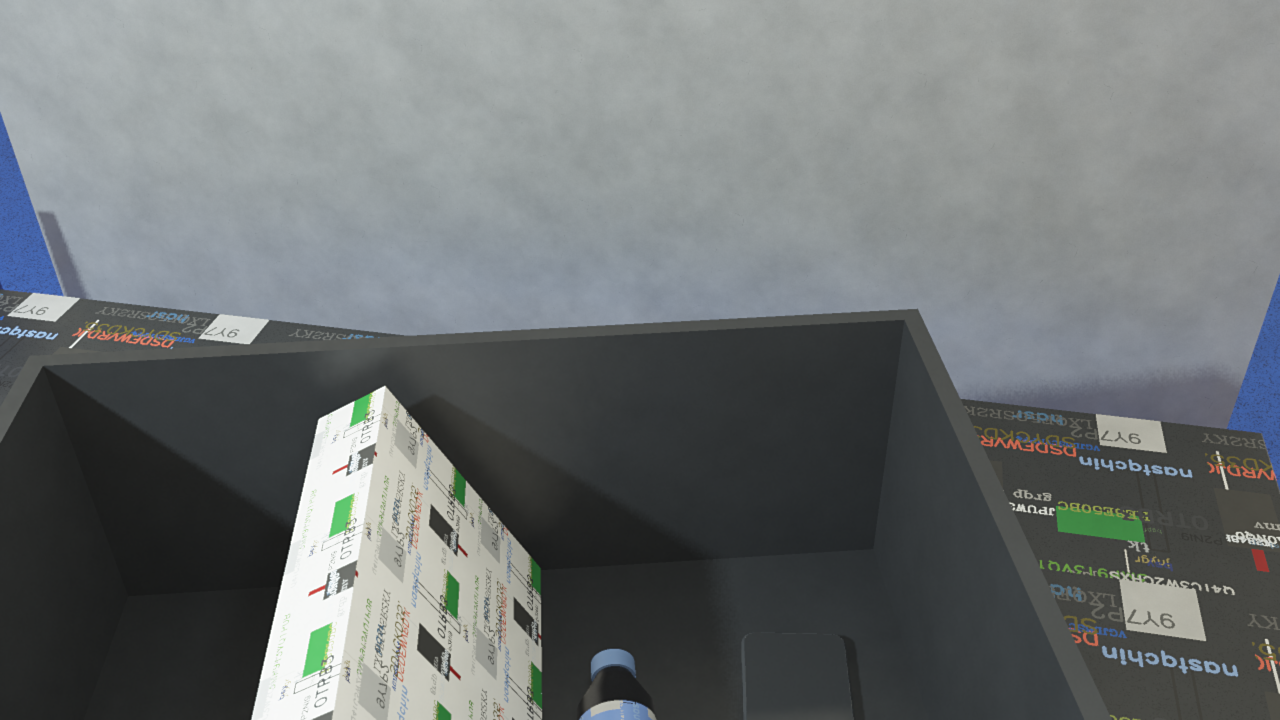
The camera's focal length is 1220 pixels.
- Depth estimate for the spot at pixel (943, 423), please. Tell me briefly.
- It's about 76 cm away.
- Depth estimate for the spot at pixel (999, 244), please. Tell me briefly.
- The depth is 115 cm.
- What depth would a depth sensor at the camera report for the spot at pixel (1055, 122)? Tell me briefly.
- About 107 cm from the camera.
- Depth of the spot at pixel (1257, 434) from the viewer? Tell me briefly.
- 107 cm from the camera.
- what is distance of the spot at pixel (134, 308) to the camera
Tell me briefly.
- Around 126 cm.
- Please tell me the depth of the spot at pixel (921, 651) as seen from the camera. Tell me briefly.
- Maybe 83 cm.
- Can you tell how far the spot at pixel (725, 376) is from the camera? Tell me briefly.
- Around 85 cm.
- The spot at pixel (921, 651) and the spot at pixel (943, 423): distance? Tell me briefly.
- ~18 cm
